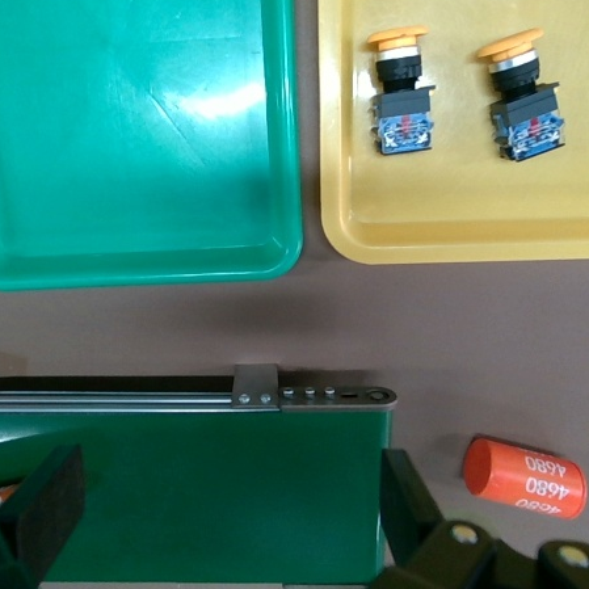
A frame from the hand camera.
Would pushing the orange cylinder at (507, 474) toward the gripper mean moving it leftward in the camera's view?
yes
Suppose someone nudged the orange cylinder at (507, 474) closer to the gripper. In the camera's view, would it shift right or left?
left
